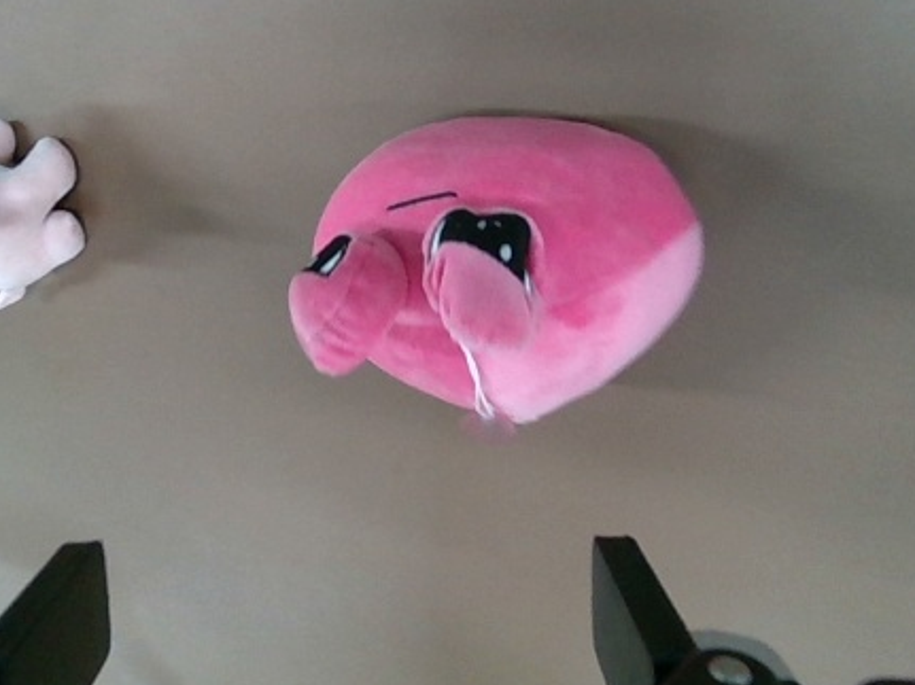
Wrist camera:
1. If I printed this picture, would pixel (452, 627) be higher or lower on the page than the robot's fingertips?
Lower.
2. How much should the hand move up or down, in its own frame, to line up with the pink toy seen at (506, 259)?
Up 0.042 m.
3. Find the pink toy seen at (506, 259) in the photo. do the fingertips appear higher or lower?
Lower.
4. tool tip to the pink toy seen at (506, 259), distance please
0.151 m.
